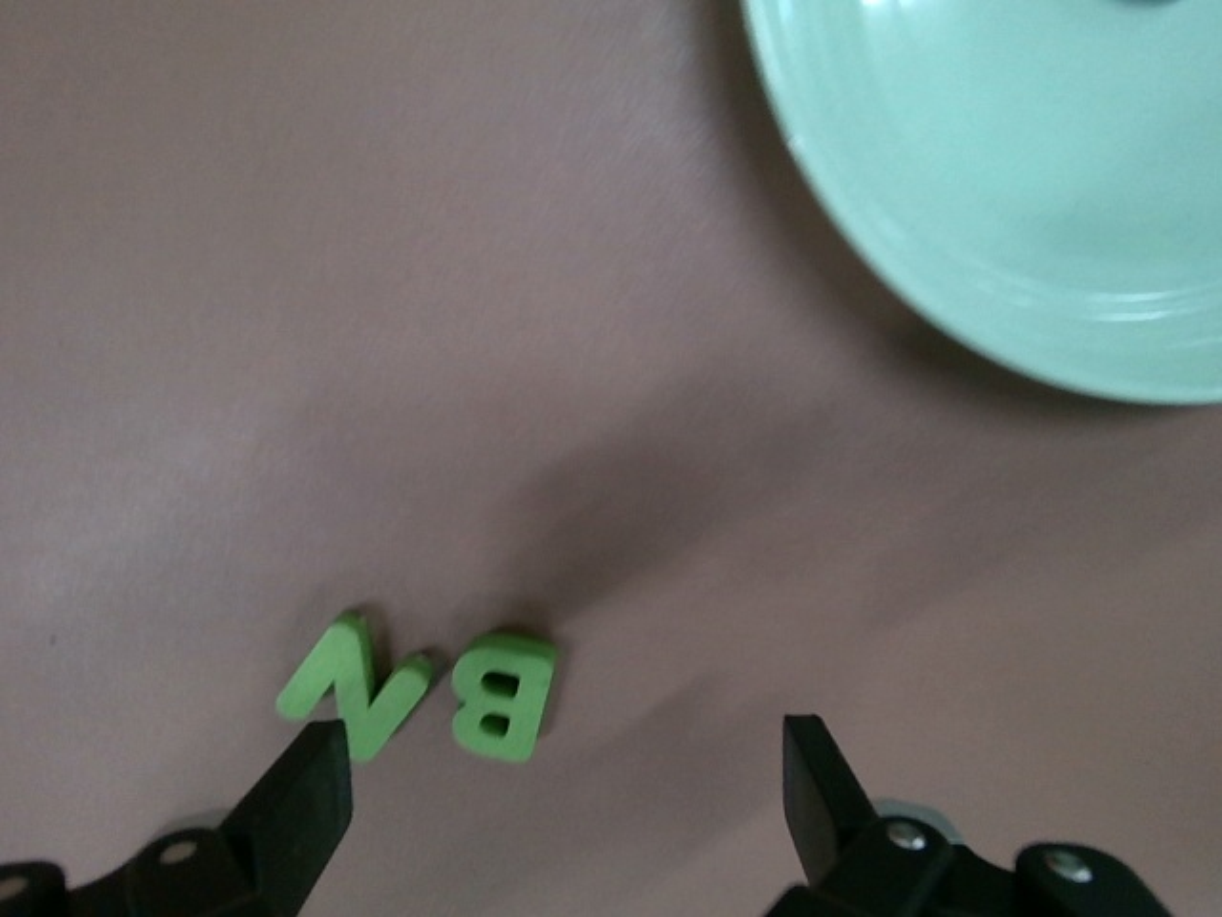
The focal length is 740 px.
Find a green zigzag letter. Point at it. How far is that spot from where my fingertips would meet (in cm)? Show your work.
Where the fingertips would meet: pixel (566, 730), depth ≈ 16.4 cm
Green zigzag letter: pixel (337, 667), depth ≈ 18.6 cm
Forward = object depth - fingertip depth = 18.6 - 16.4 = 2.2 cm
Right of the fingertips ≈ -6.0 cm
Down from the fingertips ≈ -0.8 cm
Straight-line distance = sqrt(forward^2 + right^2 + down^2) = sqrt(2.2^2 + (-6.0)^2 + (-0.8)^2) = 6.4 cm
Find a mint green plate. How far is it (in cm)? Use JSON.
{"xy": [1016, 153], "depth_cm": 16.1}
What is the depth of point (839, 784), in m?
0.119
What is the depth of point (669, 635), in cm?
19.4
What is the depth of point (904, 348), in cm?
17.7
